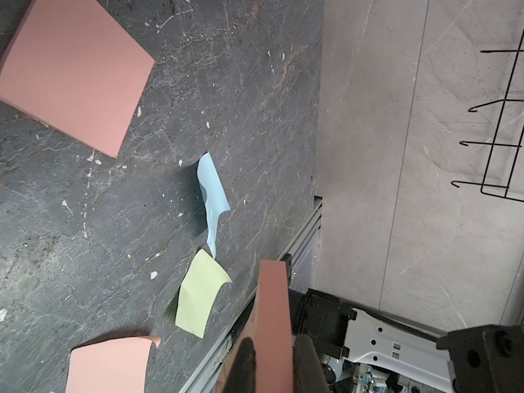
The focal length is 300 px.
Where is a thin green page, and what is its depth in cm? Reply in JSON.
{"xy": [203, 281], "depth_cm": 33.8}
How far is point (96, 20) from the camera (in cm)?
18.6
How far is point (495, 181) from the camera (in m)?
0.591
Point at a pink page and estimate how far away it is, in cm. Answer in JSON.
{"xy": [74, 69], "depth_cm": 17.7}
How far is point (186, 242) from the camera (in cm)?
30.3
